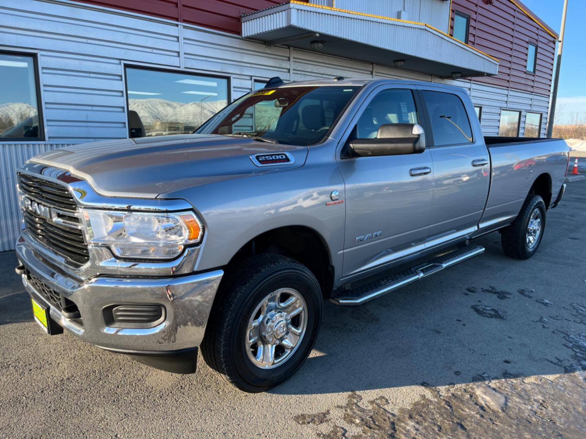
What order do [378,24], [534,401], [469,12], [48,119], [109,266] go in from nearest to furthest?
[109,266]
[534,401]
[48,119]
[378,24]
[469,12]

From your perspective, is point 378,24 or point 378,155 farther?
point 378,24

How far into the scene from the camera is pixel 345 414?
2604 mm

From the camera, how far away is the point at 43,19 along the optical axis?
582 centimetres

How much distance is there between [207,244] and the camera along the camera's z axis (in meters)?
2.28

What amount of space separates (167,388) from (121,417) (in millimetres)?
358

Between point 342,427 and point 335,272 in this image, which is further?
point 335,272

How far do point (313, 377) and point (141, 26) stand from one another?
19.9 ft

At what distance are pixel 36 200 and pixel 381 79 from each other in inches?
107

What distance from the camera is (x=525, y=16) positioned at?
1723 centimetres

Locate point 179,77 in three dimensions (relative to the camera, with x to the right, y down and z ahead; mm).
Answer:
(-1928, -2418, 7402)

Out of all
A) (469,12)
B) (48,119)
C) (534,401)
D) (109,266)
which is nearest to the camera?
(109,266)

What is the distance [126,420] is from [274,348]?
946 mm

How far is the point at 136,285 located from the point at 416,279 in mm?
2403

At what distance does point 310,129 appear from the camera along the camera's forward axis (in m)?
3.31

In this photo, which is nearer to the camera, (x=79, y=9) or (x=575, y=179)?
(x=79, y=9)

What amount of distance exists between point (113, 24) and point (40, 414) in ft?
18.8

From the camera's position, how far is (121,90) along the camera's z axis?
21.9ft

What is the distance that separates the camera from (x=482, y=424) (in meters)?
2.53

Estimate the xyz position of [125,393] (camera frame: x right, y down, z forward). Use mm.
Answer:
(-1064, 1106, 2775)

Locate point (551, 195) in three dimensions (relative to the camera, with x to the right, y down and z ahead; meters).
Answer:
(3.52, -0.32, 5.96)

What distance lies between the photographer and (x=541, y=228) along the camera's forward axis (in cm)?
592

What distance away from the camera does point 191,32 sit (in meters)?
7.33
